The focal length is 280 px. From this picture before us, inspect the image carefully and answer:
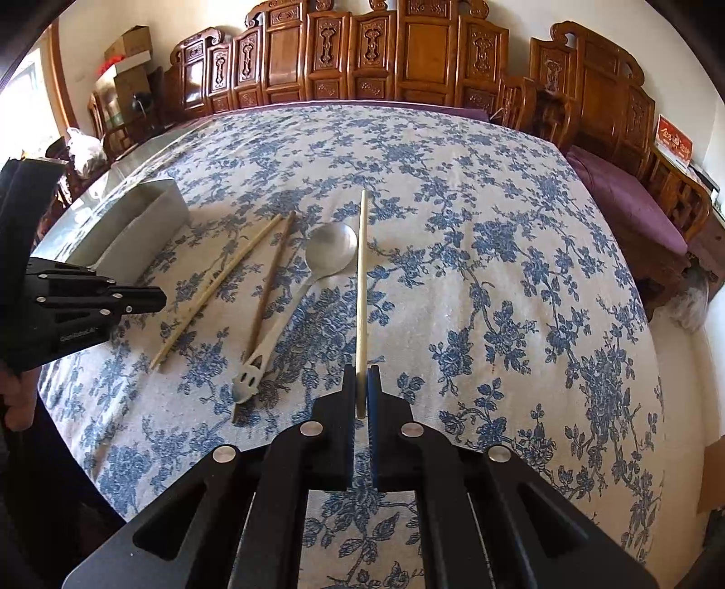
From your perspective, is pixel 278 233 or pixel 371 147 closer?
pixel 278 233

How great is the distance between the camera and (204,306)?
20.9 centimetres

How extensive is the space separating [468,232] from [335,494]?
9.58 inches

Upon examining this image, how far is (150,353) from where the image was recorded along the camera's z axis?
182 millimetres

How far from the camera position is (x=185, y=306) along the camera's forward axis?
0.689 feet

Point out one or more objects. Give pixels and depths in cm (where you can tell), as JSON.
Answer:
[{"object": "purple-cushioned bench", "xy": [625, 200]}, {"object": "metal bin", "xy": [154, 226], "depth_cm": 23.9}, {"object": "loose pale chopstick", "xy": [212, 286], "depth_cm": 21.7}]

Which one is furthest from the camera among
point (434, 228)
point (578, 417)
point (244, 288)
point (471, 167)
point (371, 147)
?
point (371, 147)

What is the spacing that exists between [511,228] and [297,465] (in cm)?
28.6

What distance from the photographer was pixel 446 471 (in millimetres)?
61

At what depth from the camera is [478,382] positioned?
0.163 metres

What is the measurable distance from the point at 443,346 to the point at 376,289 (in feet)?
0.219

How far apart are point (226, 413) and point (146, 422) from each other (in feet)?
0.242

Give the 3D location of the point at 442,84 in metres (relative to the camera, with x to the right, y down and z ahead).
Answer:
(0.349, -0.945, 0.877)

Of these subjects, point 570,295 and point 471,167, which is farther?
point 471,167

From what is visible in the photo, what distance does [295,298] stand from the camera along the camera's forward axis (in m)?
0.208

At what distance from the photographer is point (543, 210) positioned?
10.92 inches

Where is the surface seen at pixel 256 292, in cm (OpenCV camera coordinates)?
(-8.4, -1.1, 21.6)

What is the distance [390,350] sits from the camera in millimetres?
181
